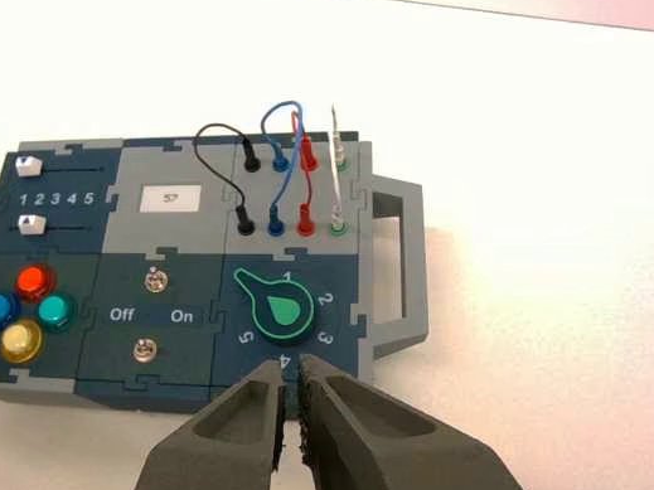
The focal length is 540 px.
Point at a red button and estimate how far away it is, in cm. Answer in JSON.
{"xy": [35, 280], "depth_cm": 41.2}
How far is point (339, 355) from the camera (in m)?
0.362
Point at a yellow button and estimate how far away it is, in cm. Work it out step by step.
Location: (22, 336)
Edge pixels: (21, 319), (21, 362)
Span in pixels = 362 - 319 = 43 px
Physical span: about 3.2 cm
Depth = focal length * physical span / span in pixels = 540 * 3.2 / 43 = 40.2 cm
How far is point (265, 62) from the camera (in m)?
0.581
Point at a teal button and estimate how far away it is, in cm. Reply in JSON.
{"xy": [54, 307], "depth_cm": 40.0}
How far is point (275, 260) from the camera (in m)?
0.396
